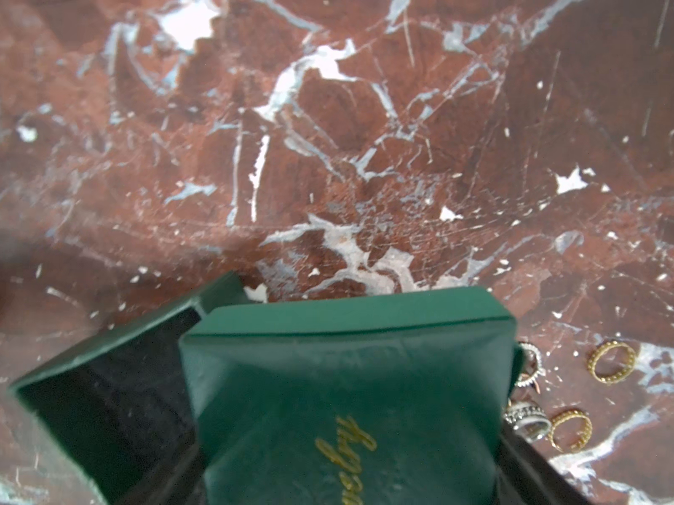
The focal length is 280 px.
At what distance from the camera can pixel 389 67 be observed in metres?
0.106

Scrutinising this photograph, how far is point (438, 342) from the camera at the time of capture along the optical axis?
0.068 m

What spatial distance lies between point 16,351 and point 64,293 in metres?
0.042

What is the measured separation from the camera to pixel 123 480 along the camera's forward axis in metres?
0.128

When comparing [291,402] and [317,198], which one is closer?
[291,402]

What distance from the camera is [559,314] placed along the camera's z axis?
125mm

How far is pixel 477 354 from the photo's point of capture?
6.8 centimetres

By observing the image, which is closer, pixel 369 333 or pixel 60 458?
pixel 369 333

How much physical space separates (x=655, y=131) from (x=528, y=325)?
8.6 cm

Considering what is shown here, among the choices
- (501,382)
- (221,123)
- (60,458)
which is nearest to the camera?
(501,382)

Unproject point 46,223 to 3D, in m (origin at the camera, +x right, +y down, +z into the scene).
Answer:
(-0.125, -0.011, 0.128)

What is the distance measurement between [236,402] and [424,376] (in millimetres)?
48

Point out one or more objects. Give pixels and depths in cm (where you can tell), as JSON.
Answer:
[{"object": "rings", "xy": [570, 430]}, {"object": "green lid", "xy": [349, 384], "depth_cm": 7.1}, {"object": "open box", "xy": [108, 406], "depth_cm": 12.9}]

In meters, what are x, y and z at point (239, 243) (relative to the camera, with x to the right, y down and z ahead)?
(-0.042, -0.004, 0.125)

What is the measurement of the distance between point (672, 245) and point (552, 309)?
0.054 meters

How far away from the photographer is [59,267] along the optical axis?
0.436 ft

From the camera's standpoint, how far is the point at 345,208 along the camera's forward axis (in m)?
0.119

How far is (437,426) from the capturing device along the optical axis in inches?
2.83
